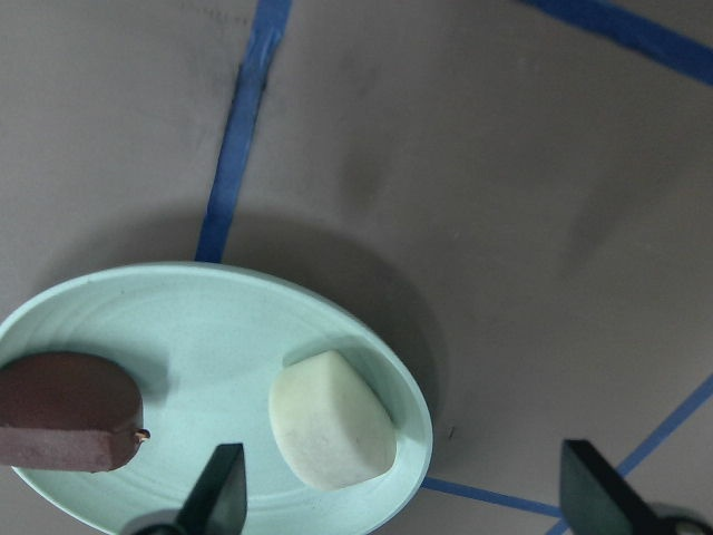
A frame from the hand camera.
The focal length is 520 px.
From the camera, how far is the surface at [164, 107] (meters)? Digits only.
0.177
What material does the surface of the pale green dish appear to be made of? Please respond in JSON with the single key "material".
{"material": "plastic or glazed ceramic"}
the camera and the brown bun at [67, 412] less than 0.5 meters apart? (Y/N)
Y
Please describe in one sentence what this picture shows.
The picture shows a pale green oval dish holding a dark brown object and a cream-coloured object on a grey surface marked with strips of blue tape, with dark gripper fingers visible at the bottom edge.
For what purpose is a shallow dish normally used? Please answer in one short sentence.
It is normally used to hold or serve food.
